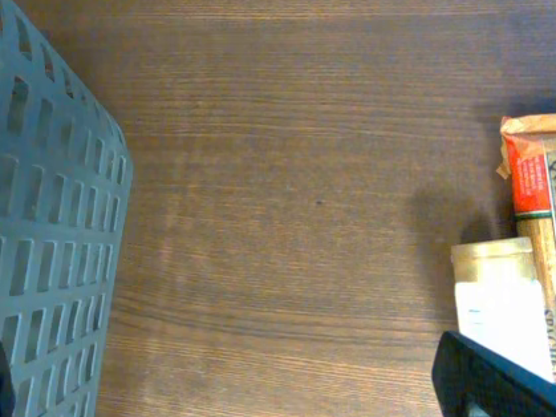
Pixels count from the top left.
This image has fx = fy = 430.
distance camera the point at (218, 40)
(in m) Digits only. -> 0.384
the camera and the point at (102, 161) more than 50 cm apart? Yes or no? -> No.
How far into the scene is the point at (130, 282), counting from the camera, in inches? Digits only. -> 14.2
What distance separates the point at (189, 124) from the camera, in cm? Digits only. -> 37.5
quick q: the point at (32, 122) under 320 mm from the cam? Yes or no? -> Yes.
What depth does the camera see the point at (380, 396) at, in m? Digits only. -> 0.334
